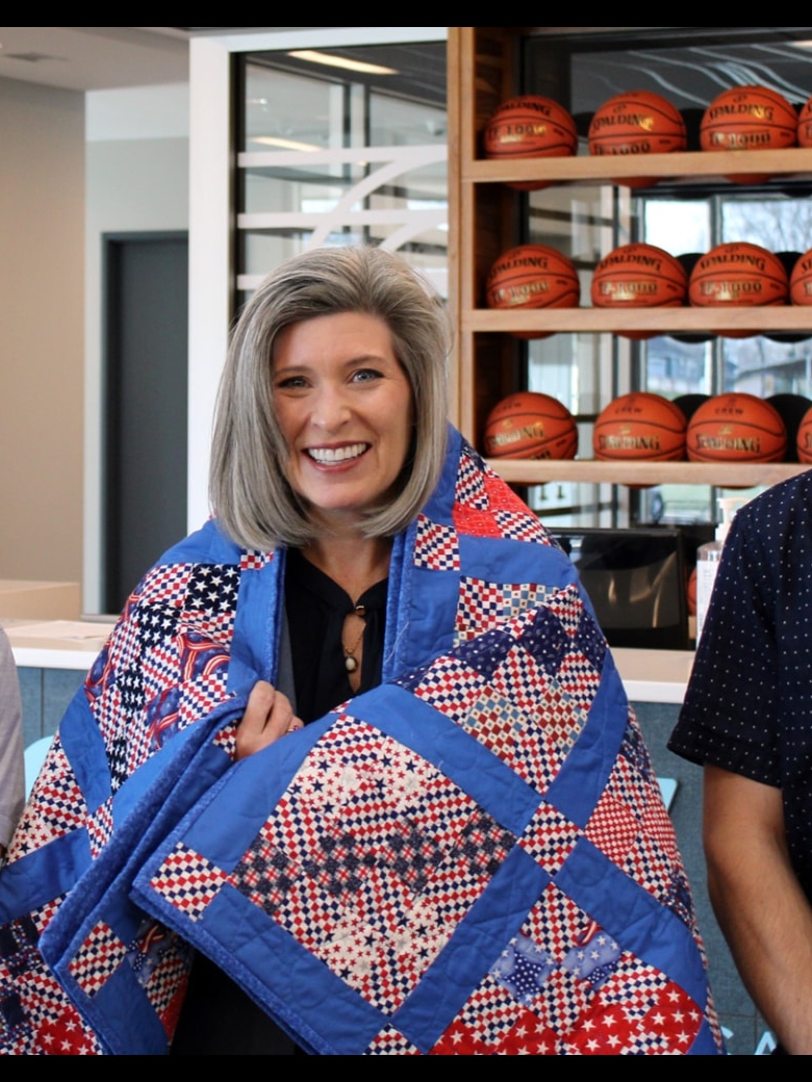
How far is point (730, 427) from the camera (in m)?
5.15
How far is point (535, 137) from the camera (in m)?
5.37
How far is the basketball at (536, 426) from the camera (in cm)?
541.0
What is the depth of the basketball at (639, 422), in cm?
528.5
